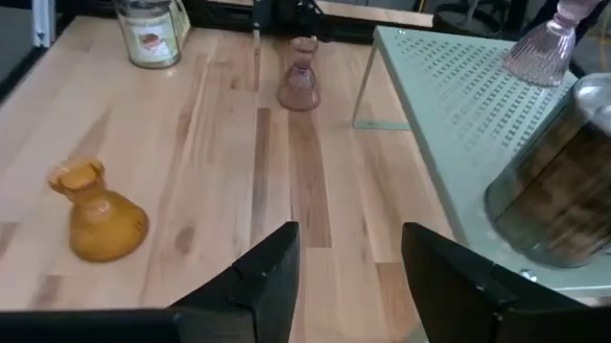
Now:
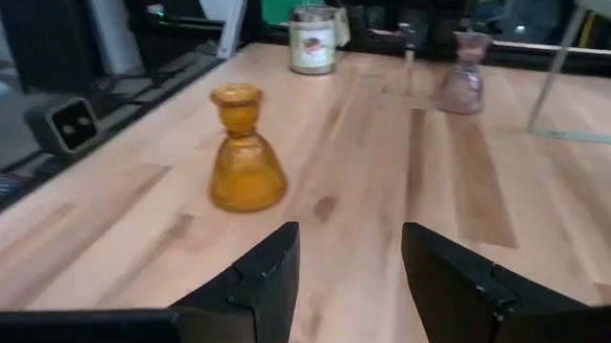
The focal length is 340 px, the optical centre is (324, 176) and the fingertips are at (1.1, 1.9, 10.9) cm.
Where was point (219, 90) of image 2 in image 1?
[59, 173]
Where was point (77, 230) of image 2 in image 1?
out of view
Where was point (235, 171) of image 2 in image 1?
[92, 226]
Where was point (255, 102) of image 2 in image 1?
[99, 179]
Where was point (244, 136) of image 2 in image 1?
[93, 197]
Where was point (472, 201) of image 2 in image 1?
[303, 209]
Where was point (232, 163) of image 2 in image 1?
[87, 221]
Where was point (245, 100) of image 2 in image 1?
[86, 183]
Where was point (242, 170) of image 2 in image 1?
[99, 224]
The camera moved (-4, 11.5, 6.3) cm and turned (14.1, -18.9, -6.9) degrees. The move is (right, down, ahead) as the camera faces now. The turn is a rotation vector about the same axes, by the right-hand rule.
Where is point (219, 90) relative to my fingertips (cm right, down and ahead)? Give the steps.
In image 1: (59, 173)
Lens distortion: small
Without the rotation = (59, 173) rotated by (-14.1, 18.9, 6.9) degrees = (201, 231)
Disparity in y = 231 − 90 = 141 px
Pixels from centre = 231 − 176 = 55 px
Depth = (focal length × move down − pixels from centre × move ahead) / disparity = (340 × 11.5 − 55 × 6.3) / 141 = (3910 − 346.5) / 141 = 3563.5 / 141 = 25.3 cm
Right of the camera = (x − centre x) × depth / focal length = (219 − 324) × 25.3 / 340 = -7.8 cm
Down from the camera = (y − centre y) × depth / focal length = (90 − 176) × 25.3 / 340 = -6.4 cm
Offset = (right, down, depth) − fingertips = (-7.8, -6.4, 25.3) − (1.1, 1.9, 10.9) = (-8.9, -8.3, 14.4) cm
Is that point where the fingertips would close? no
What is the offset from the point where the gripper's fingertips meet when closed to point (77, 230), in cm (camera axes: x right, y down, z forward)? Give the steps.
In image 1: out of view, so can't triangulate
Depth ≈ 26.0 cm
Right of the camera ≈ -19.2 cm
Down from the camera ≈ 4.2 cm
Offset = (right, down, depth) − fingertips = (-19.2, 4.2, 26.0) − (1.1, 1.9, 10.9) = (-20.3, 2.3, 15.1) cm
Is that point where the fingertips would close? no
